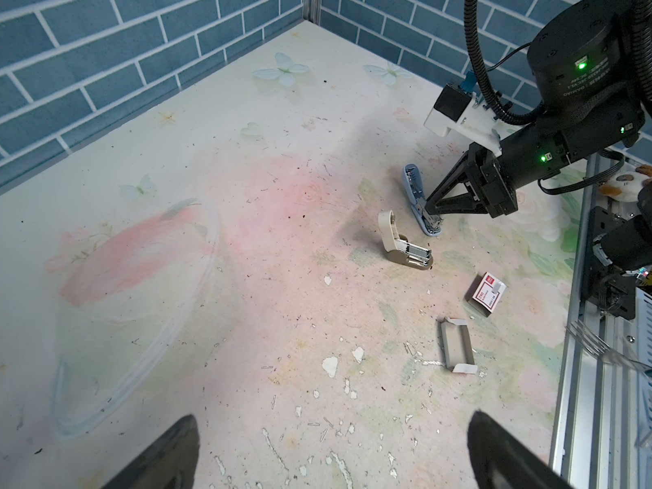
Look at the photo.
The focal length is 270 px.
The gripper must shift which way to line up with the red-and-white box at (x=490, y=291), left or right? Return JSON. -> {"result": "right"}
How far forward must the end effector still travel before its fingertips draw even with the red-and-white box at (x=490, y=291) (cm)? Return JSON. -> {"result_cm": 25.3}
